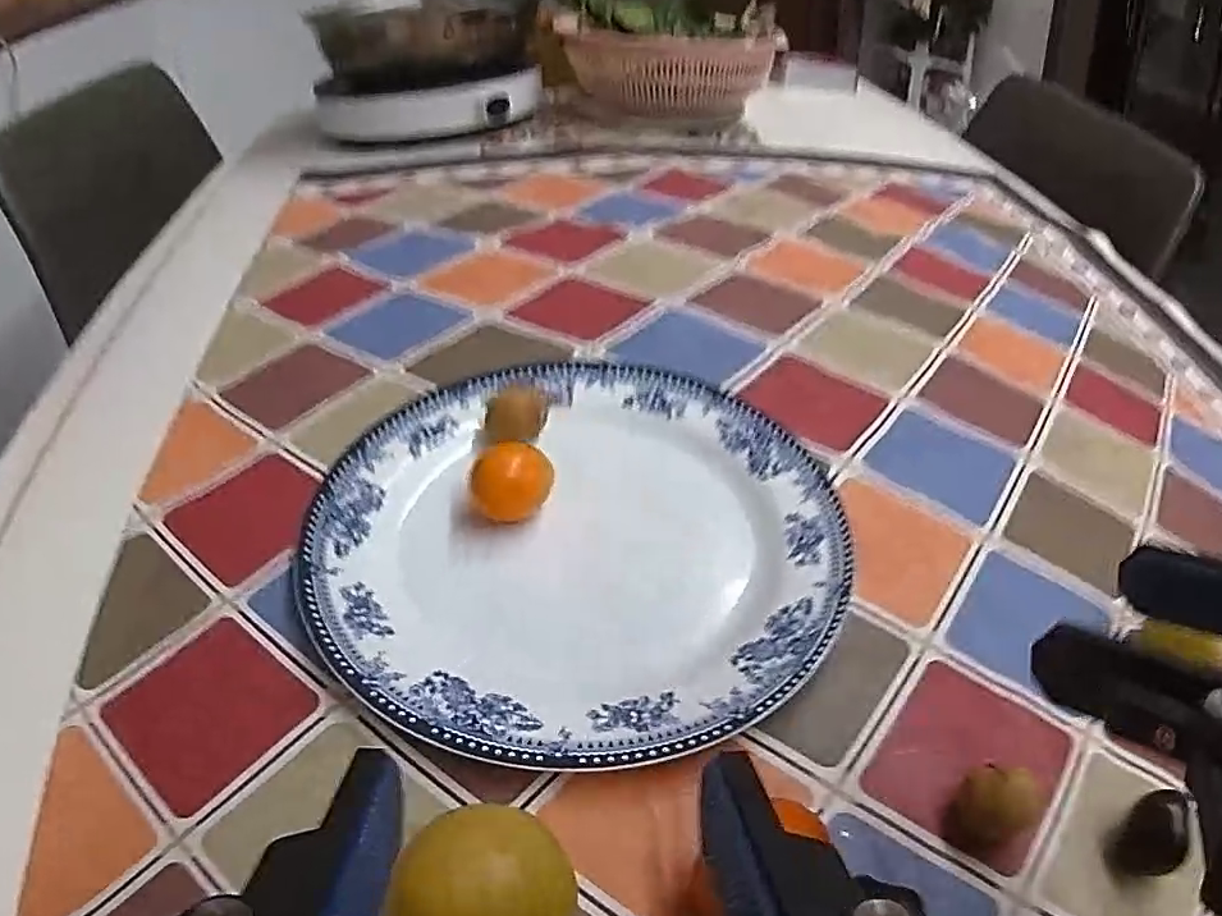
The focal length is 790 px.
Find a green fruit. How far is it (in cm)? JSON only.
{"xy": [484, 888], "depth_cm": 18.0}
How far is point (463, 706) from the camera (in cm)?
25.5
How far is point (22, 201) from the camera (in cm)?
60.4
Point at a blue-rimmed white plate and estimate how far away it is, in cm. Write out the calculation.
Position in the image: (676, 587)
Edges: (294, 566), (851, 566)
Size in pixels = 851 - 294 = 557 px
Physical size ≈ 21.5 cm
Distance = focal length * physical size / size in pixels = 790 * 21.5 / 557 = 30.5 cm
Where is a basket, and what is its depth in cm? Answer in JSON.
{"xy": [634, 74], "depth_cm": 66.0}
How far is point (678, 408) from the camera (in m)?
0.361
